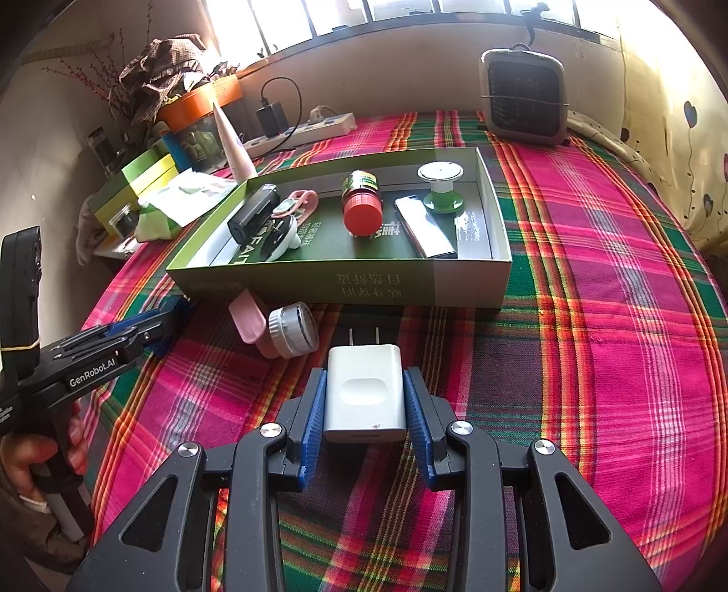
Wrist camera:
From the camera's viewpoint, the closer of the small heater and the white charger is the white charger.
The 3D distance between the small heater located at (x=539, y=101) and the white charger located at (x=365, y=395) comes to fifteen inches.
